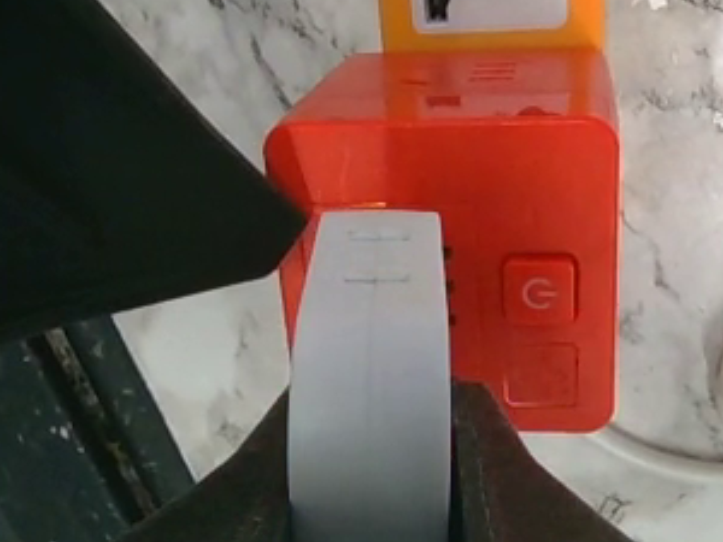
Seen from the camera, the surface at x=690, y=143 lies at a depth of 0.232 m.
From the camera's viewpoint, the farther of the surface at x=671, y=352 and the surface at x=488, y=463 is the surface at x=671, y=352.
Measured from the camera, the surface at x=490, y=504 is 0.093 m away.
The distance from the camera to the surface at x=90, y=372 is 0.305 m.
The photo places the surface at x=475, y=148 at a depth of 0.150 m.
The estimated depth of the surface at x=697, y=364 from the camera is 0.253 m.
